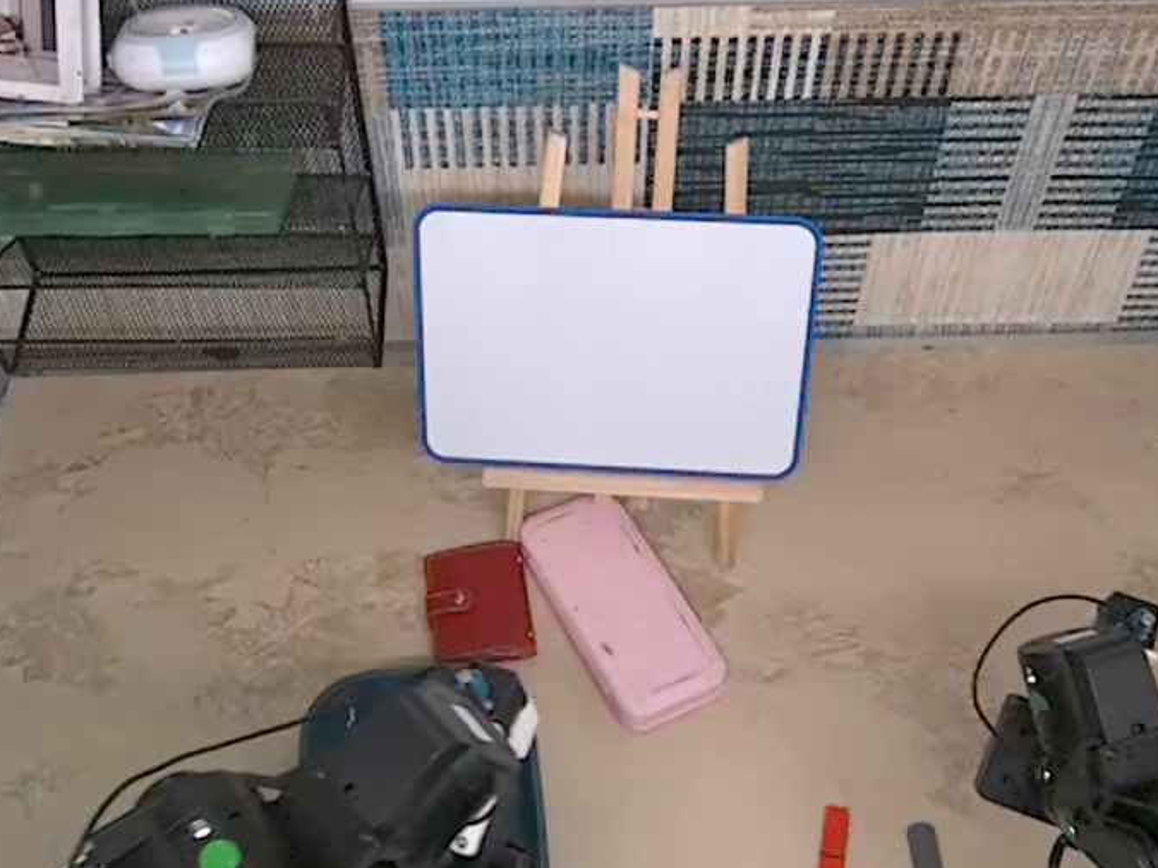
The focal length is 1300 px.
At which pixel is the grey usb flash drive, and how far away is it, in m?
(923, 836), 0.929 m
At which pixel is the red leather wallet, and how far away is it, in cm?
(479, 611), 103.2 cm
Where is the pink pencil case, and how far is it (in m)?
(642, 640), 1.000 m
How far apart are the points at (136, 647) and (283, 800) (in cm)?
53.2
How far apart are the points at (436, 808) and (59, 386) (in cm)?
81.6
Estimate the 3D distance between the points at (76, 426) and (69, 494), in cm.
8.3
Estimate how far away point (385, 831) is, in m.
0.545
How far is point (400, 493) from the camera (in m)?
1.128
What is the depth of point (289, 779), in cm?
54.5
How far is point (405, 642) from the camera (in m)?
1.030
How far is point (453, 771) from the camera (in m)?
0.548
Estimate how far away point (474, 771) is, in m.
0.552
